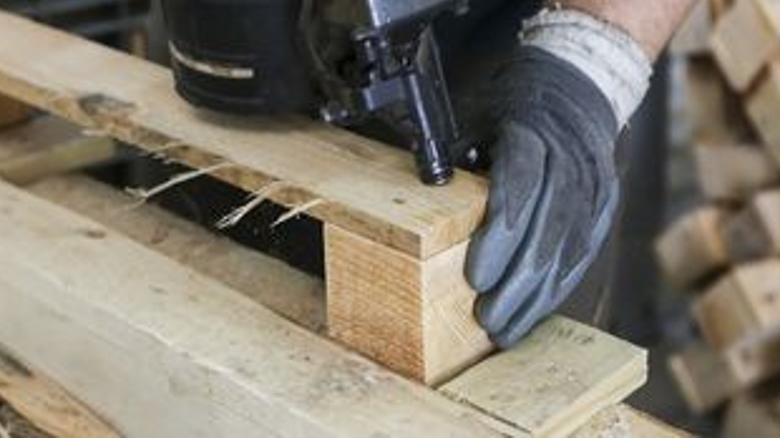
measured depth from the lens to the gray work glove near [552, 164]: 1.41 metres
